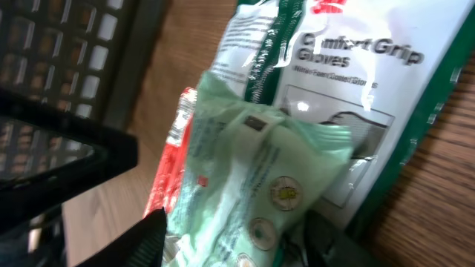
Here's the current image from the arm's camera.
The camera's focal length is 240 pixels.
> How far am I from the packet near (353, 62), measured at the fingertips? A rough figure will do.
Roughly 8 cm.
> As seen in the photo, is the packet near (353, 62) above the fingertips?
Yes.
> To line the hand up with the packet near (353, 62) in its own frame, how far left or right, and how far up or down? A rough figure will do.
5 cm to the right / 6 cm up.
